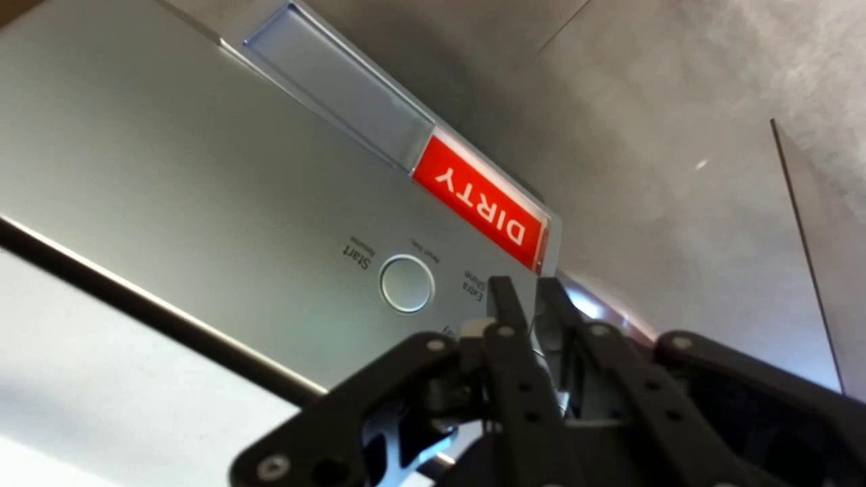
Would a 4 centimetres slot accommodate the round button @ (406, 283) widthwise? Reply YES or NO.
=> YES.
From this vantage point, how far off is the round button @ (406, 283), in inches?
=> That's 7.4 inches.
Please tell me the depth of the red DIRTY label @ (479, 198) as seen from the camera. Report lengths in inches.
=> Roughly 9.5 inches.
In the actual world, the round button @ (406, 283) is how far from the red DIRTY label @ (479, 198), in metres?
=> Straight line: 0.072 metres.
